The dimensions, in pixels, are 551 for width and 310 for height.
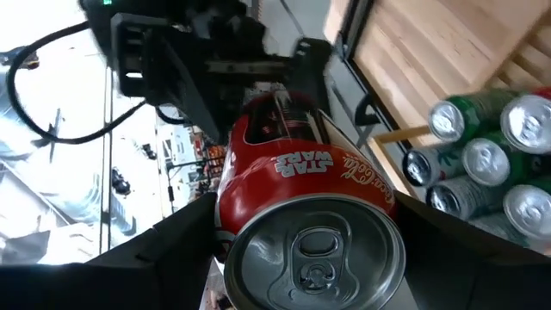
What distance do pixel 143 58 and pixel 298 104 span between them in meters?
0.115

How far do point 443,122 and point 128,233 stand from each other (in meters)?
3.747

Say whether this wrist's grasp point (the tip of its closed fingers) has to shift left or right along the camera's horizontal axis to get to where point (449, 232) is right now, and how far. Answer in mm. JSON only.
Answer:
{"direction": "right", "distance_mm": 34}

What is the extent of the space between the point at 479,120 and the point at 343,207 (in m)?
0.345

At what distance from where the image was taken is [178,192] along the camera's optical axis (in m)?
3.917

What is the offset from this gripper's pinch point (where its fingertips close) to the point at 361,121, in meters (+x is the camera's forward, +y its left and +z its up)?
(0.622, -0.210, 0.112)

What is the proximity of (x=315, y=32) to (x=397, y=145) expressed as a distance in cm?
262.4

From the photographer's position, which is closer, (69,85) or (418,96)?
(418,96)

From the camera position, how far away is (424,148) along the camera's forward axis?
378mm

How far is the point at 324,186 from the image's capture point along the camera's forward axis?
0.257 feet

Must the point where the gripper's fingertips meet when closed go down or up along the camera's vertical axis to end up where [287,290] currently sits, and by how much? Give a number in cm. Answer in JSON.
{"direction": "down", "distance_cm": 2.4}

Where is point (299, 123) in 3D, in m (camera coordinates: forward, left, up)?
(0.107, -0.008, 0.013)

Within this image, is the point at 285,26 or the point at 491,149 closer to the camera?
the point at 491,149

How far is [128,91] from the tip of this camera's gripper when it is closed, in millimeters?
155

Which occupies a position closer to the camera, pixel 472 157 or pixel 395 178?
pixel 472 157

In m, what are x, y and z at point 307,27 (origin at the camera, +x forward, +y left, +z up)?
(2.942, -0.323, 1.377)

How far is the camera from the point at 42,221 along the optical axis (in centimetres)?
277.9

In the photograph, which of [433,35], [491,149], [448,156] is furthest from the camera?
[433,35]

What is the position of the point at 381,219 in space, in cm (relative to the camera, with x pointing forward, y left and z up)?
(8.1, -3.1, -1.8)

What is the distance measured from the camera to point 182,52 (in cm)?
16.8

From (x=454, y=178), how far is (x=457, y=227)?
33.7 cm

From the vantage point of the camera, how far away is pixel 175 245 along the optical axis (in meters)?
0.068

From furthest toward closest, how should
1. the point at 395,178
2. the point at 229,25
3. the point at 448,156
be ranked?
the point at 395,178
the point at 448,156
the point at 229,25

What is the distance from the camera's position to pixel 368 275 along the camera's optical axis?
8.9 centimetres

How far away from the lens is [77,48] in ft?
12.079

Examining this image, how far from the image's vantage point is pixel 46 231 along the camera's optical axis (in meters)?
2.765

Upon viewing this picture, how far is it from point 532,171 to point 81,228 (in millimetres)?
3701
